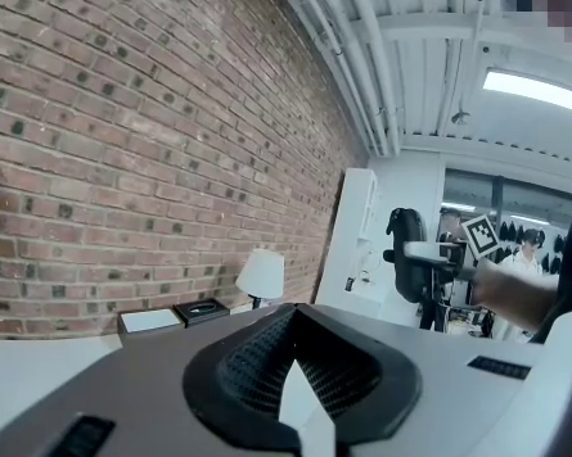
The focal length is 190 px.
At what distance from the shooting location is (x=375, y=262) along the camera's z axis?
2544mm

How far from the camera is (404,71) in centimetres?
138.8

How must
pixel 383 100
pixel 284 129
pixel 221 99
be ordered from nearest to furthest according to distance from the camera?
pixel 221 99 → pixel 284 129 → pixel 383 100

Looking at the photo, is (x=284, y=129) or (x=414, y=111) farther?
(x=414, y=111)

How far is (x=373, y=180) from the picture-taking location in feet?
5.862

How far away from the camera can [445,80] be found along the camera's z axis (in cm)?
128.4

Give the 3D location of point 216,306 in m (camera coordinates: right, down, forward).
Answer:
(-0.304, 0.347, 0.814)

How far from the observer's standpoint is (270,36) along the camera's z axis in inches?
29.00

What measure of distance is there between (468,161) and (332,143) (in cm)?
238.6

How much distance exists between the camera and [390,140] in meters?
2.222

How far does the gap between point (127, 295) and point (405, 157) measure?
339.9 cm

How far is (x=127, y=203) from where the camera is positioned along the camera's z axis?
0.507 m

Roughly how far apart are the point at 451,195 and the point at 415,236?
313.8 centimetres

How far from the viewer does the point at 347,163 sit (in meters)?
2.013

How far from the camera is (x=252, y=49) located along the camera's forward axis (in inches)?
27.01

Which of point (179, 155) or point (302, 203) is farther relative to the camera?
point (302, 203)

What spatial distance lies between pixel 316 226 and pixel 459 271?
4.651ft

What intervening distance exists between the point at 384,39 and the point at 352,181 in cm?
125.8

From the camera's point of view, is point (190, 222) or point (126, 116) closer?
point (126, 116)

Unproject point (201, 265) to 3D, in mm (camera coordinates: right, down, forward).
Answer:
(-362, 162, 798)

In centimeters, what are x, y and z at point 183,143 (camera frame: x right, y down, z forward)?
(-36.8, -29.6, 60.1)

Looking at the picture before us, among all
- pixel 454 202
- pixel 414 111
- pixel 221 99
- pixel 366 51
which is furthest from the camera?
pixel 454 202

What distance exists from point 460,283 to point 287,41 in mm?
1360
